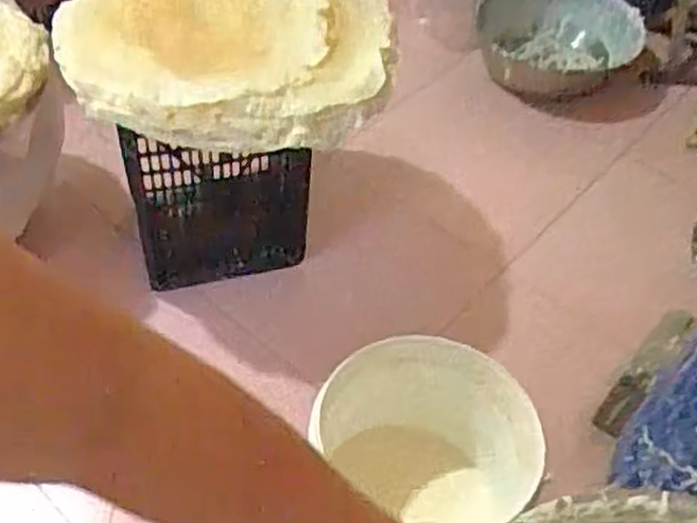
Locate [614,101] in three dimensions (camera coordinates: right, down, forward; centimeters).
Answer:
(71.8, -44.5, 234.7)

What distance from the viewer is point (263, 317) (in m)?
2.162

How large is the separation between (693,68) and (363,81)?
4.600ft

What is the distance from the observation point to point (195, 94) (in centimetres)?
122.1

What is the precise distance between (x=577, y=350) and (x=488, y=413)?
31.77 inches

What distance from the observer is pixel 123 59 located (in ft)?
4.099

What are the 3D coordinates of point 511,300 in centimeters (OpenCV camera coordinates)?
(38.8, 9.9, 204.5)

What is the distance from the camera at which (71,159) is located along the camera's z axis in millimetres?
1831

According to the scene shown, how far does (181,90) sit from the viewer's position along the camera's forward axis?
123.1cm

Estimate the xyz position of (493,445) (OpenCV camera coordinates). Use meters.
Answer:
(0.213, 0.282, 1.258)

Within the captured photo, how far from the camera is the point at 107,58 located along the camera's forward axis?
122.4cm

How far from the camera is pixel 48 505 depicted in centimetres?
127.1

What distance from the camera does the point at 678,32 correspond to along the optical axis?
87.59 inches

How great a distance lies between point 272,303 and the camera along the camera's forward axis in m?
2.157
